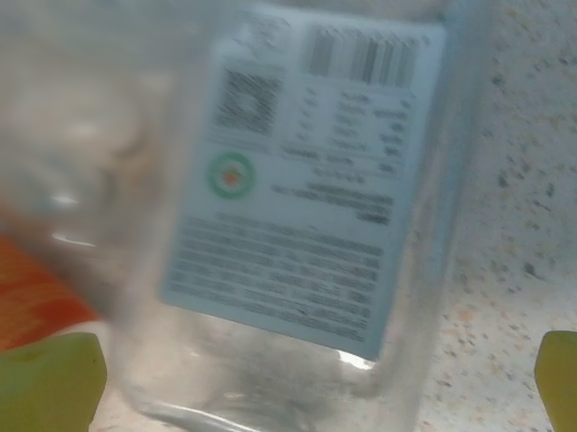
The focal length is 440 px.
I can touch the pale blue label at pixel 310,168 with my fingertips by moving 0.2 centimeters to the left, 2.8 centimeters up and 3.6 centimeters forward.
